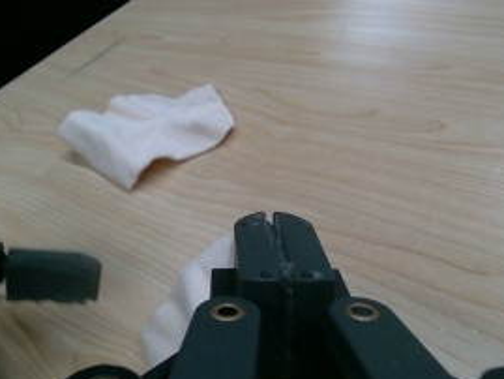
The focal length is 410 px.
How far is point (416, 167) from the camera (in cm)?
22.6
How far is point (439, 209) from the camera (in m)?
0.20
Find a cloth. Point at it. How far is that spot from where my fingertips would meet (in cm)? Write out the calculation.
Where the fingertips would meet: pixel (269, 248), depth ≈ 11.2 cm
Cloth: pixel (150, 126), depth ≈ 29.0 cm
Forward = object depth − fingertip depth = 29.0 − 11.2 = 17.8 cm
Right of the fingertips ≈ -7.0 cm
Down from the fingertips ≈ -7.6 cm
Distance = √(forward² + right² + down²) = √(17.8² + (-7.0)² + (-7.6)²) = 20.6 cm
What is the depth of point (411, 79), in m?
0.28
